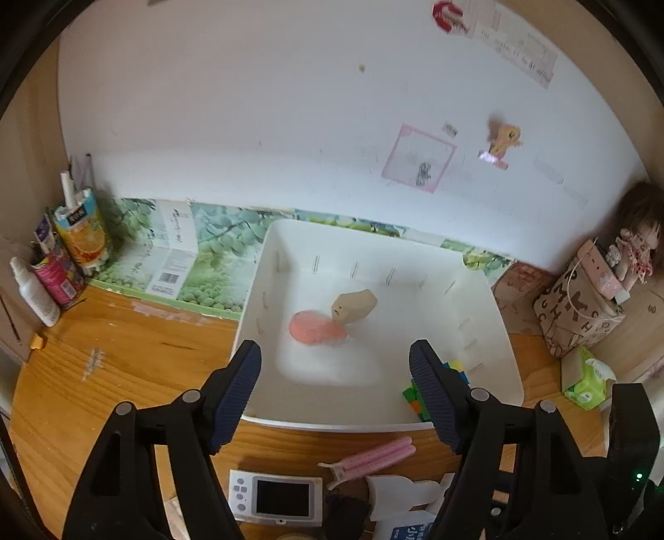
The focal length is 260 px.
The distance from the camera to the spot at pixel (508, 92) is 17.7 centimetres.
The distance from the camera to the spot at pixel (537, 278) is 39.7 centimetres.
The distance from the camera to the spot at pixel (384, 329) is 34.5 centimetres.
